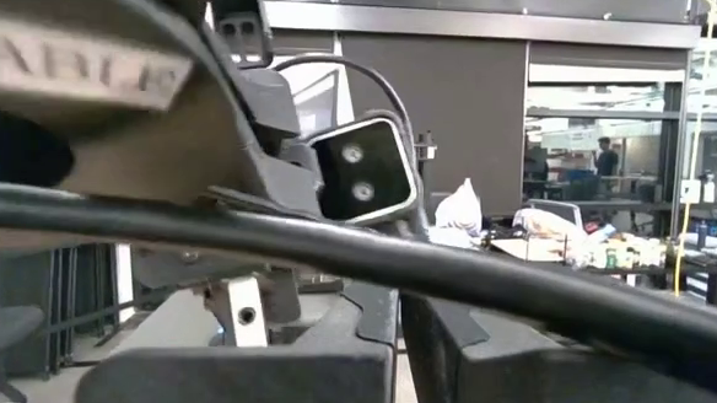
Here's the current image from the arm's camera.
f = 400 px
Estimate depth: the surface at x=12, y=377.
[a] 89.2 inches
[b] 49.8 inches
a
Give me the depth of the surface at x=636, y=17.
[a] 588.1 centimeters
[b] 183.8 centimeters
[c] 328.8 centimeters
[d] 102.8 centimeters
c
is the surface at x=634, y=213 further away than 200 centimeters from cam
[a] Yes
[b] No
a
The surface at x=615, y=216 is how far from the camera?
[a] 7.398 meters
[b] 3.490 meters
b
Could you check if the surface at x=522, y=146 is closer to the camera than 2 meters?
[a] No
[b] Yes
a
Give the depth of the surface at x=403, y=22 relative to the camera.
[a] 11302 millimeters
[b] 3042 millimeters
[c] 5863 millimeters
b
